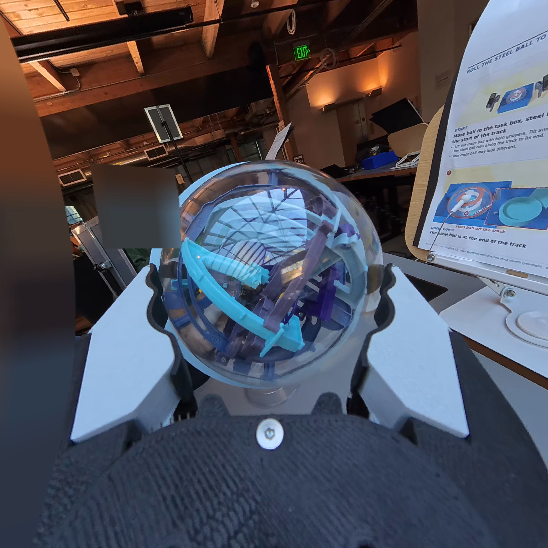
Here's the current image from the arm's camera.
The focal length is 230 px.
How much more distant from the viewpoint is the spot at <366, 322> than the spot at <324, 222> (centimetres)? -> 34.0 centimetres.
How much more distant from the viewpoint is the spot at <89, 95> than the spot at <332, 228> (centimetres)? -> 380.3 centimetres.
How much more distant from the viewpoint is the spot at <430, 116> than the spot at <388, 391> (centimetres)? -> 415.6 centimetres.
